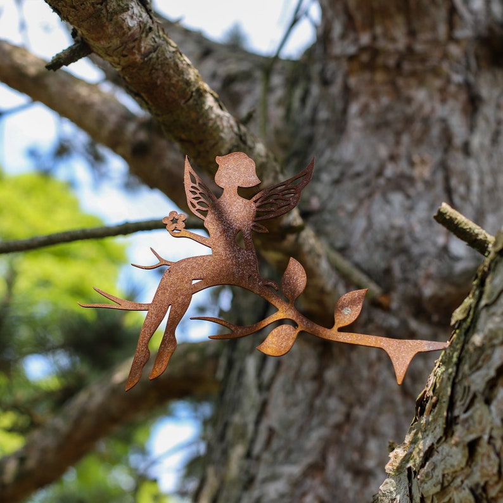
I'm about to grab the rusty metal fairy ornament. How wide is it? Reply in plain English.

Probably around 22.5 centimetres.

